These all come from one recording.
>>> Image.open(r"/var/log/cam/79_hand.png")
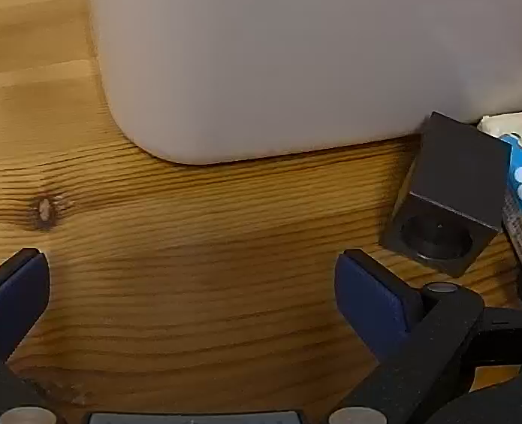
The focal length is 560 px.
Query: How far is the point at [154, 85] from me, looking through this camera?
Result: Roughly 15.7 centimetres.
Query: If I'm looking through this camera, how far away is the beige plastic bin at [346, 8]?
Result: Roughly 13.7 centimetres.
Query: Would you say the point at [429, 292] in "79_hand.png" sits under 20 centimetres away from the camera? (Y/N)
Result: Y.
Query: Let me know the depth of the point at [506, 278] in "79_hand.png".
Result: Roughly 19.2 centimetres.
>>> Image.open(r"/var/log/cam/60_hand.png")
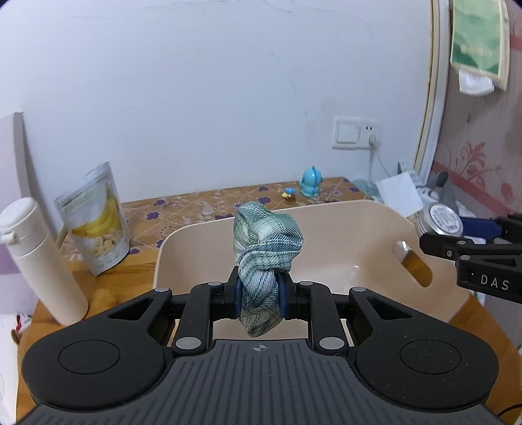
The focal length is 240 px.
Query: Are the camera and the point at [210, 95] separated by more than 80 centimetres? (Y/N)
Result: N.
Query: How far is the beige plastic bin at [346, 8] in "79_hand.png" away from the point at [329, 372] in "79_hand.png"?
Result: Roughly 10.6 centimetres.
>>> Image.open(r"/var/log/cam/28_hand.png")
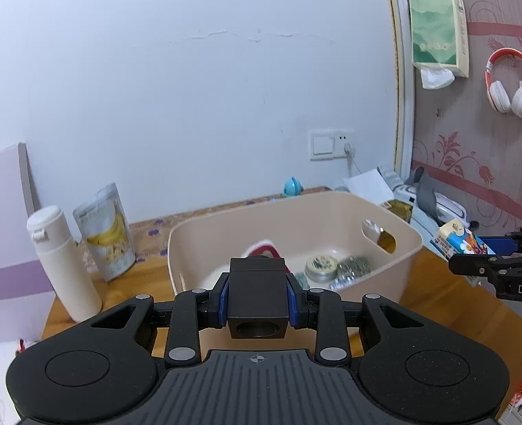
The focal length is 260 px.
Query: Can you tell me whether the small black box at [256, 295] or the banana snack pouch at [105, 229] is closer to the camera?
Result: The small black box.
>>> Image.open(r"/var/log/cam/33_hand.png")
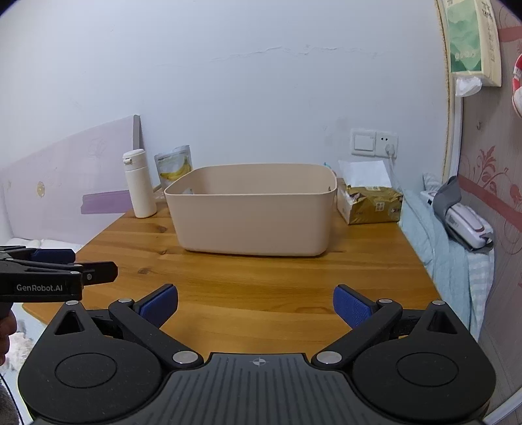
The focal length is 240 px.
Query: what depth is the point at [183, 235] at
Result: Roughly 42.3 centimetres.
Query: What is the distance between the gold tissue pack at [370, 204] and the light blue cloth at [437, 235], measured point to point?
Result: Roughly 20.6 centimetres.
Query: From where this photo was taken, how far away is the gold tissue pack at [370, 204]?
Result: Roughly 48.0 centimetres.
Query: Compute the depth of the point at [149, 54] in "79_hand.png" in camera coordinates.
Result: Roughly 14.6 centimetres.
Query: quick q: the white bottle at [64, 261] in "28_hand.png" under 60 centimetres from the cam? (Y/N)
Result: Y.
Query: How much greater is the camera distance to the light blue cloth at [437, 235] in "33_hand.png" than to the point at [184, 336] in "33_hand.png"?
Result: Roughly 19.7 centimetres.
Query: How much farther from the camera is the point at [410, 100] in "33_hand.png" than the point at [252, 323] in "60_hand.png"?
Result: 52.1 centimetres.
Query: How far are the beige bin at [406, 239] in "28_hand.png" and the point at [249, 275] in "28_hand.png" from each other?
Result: Roughly 26.9 centimetres.
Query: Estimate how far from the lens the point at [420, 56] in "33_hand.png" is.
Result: Roughly 54.8 centimetres.
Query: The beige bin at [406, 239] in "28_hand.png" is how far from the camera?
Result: Roughly 30.7 centimetres.
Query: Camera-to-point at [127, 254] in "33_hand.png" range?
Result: Roughly 45.7 centimetres.
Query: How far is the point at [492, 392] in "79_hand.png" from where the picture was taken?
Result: Roughly 7.0 centimetres.
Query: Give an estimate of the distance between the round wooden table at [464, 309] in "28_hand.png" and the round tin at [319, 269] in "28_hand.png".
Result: Roughly 26.0 centimetres.
